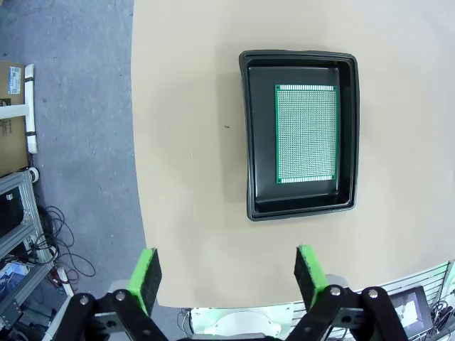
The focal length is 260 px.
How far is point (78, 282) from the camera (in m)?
1.35
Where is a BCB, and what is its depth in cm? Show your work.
Pixel: (306, 134)
Endpoints: (306, 85), (308, 181)
Apparent size = √((308 - 306)² + (181 - 85)²) = 96 px
Real size ≈ 11.9 cm
Distance from the camera = focal length × real size / apparent size = 260 × 11.9 / 96 = 32.2 cm
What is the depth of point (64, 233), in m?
1.26
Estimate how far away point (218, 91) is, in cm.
28.3
